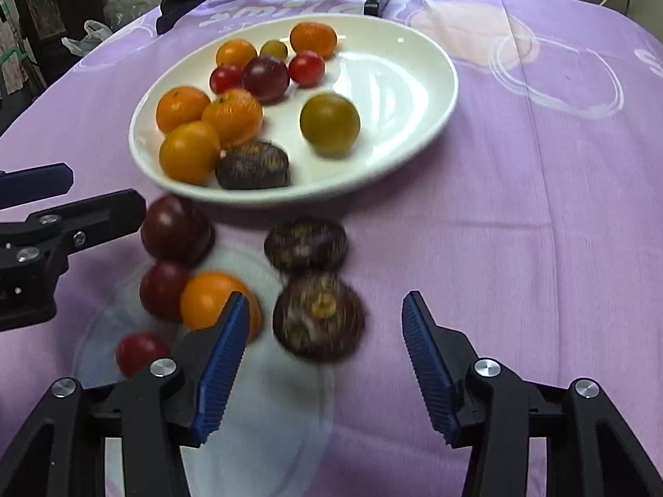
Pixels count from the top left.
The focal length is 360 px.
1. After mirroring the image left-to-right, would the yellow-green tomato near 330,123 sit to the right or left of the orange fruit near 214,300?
Left
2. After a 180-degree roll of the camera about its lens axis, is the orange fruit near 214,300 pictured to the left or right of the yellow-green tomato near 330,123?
Right
